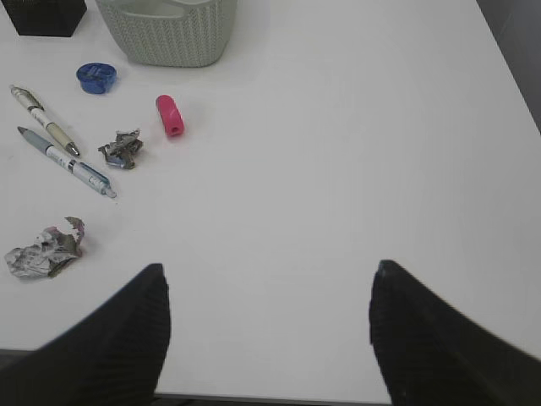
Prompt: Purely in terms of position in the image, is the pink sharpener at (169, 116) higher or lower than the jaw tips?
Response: higher

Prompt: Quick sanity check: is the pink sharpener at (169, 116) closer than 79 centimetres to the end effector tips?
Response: yes

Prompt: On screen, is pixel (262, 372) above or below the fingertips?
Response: below

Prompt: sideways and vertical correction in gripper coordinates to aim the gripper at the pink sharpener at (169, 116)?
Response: 9.5 centimetres left, 3.7 centimetres down

